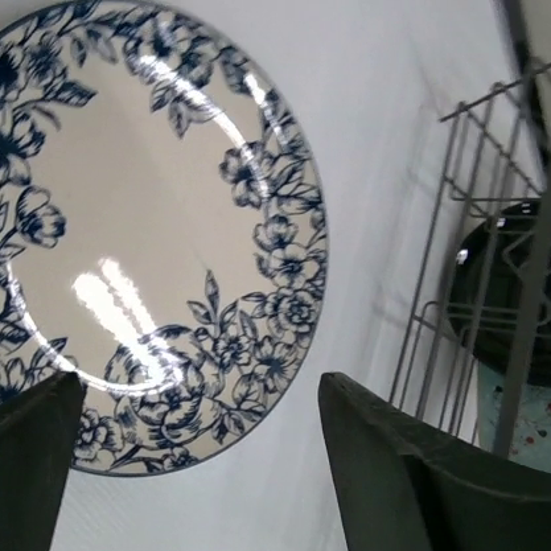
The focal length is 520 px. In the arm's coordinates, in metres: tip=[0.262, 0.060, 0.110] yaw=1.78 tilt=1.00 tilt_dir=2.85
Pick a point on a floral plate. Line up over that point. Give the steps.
Floral plate: pixel (118, 212)
Going straight down, the gripper lands at: (70, 350)
Error right in the image ≈ 0.025 m
Error up in the image ≈ 0.063 m
Image right, in the arm's axes = (cos(yaw), sin(yaw)) = (cos(1.78), sin(1.78)) = (-0.208, 0.978)
Image up, in the arm's axes = (-sin(yaw), cos(yaw)) = (-0.978, -0.208)
Move = error right × image right + error up × image up = 0.025 × (-0.208, 0.978) + 0.063 × (-0.978, -0.208) = (-0.067, 0.011) m
New position = tip + move = (0.262, 0.060) + (-0.067, 0.011) = (0.195, 0.071) m
Length of the move = √((-0.067)² + 0.011²) = 0.068 m
Lined up before the move (within 0.02 m)? 0.068 ≥ 0.02, so no
